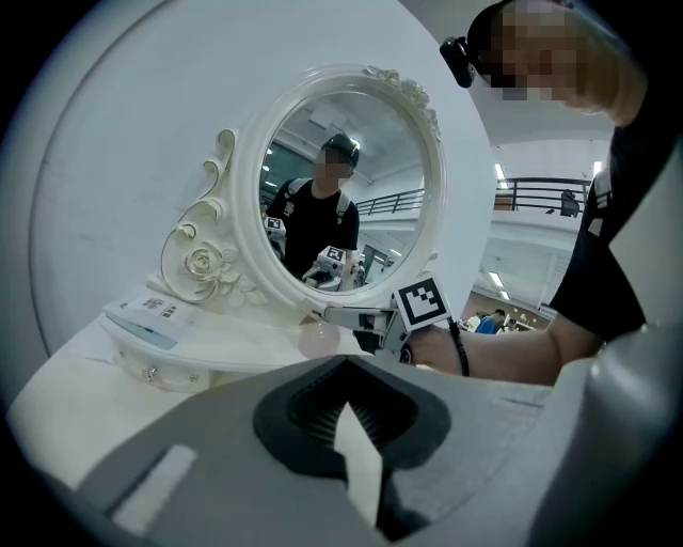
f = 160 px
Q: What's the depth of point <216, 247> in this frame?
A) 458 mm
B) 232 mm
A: B)
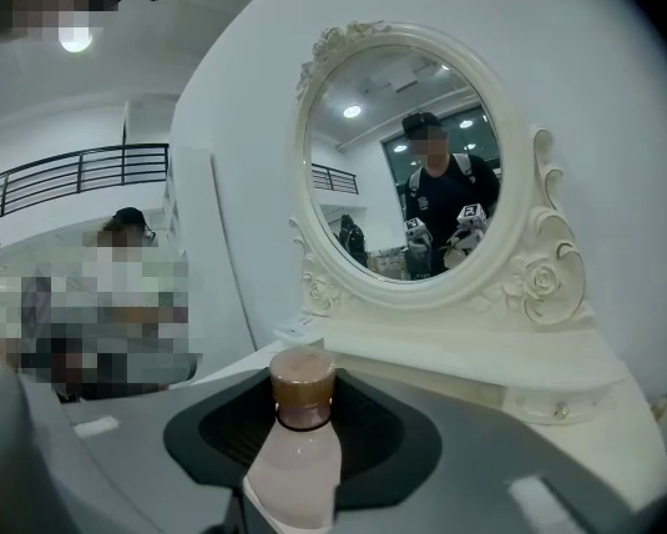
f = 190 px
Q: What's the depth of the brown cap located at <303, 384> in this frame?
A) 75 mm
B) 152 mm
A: A)
